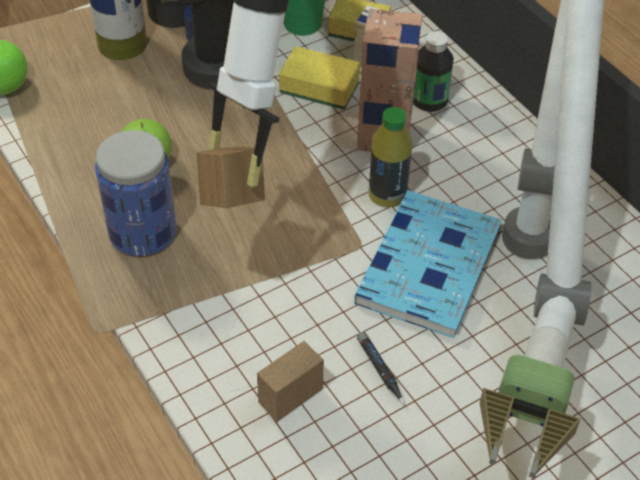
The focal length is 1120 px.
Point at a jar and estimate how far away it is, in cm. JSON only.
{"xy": [136, 192], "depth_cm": 135.0}
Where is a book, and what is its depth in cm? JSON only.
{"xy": [428, 263], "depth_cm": 142.2}
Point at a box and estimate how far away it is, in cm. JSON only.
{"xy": [387, 69], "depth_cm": 145.7}
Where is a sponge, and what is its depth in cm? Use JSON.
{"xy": [319, 77], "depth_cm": 161.8}
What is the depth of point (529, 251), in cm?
143.8
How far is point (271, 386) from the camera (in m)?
1.247
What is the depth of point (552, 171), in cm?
134.9
